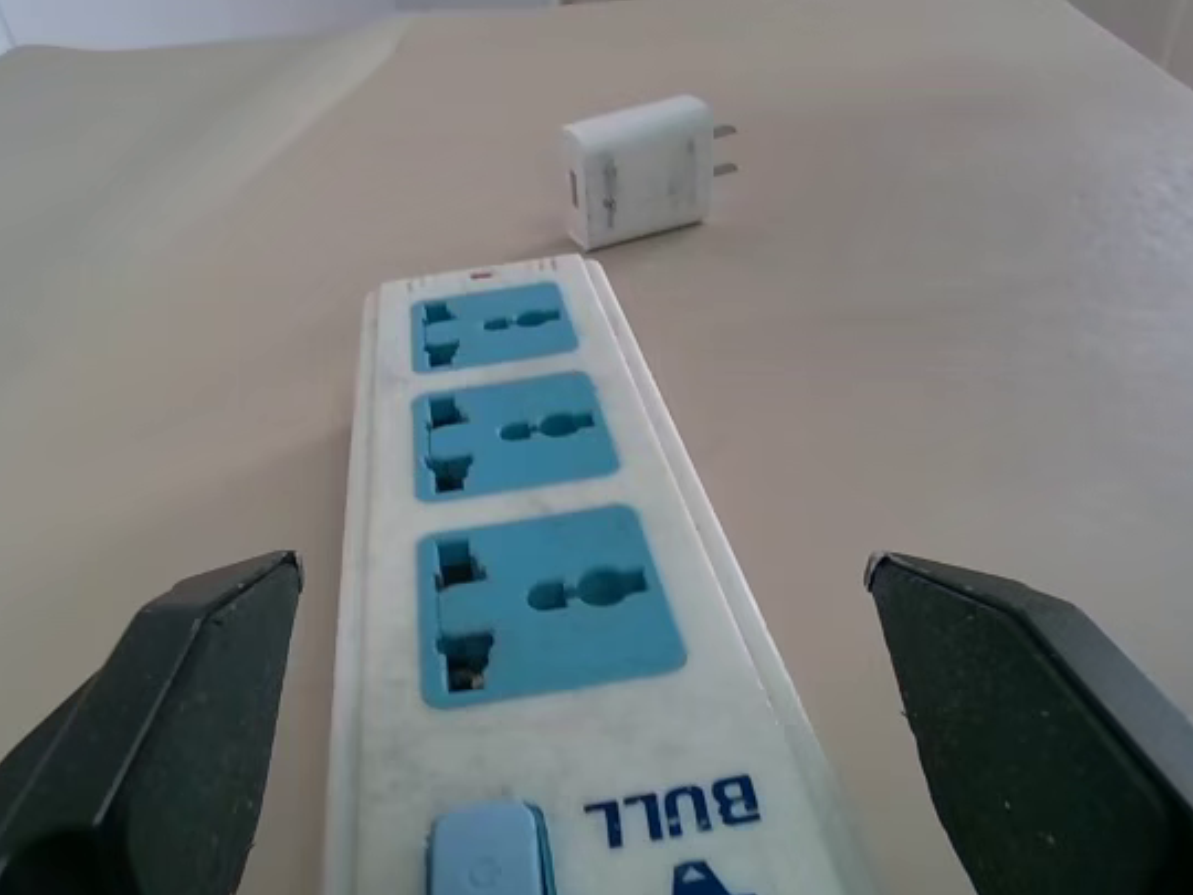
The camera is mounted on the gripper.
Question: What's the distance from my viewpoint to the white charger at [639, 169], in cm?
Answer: ~25.8 cm

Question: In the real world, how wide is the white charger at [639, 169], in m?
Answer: ~0.046 m

